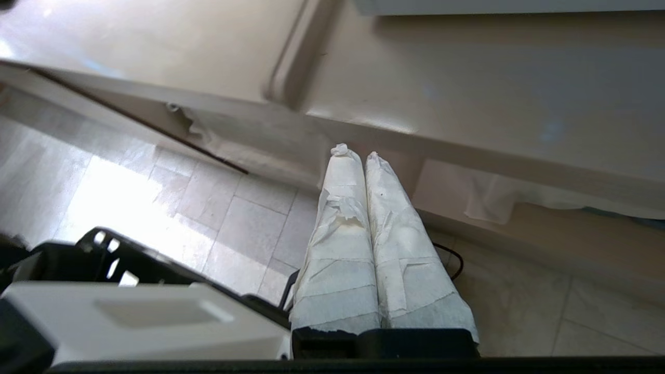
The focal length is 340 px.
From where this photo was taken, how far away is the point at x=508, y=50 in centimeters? The camera is separated from the point at x=508, y=50 by 26.5 cm.
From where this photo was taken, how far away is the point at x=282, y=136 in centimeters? The camera is separated from the point at x=282, y=136 by 85.4 cm.
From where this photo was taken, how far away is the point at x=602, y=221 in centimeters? The camera is separated from the point at x=602, y=221 by 60.4 cm.
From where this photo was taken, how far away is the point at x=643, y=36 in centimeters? The camera is separated from the point at x=643, y=36 by 22.5 cm.
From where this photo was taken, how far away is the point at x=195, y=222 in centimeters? The camera is separated from the point at x=195, y=222 by 156.0 cm.
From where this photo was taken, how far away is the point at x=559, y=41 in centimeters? The camera is separated from the point at x=559, y=41 by 24.9 cm.
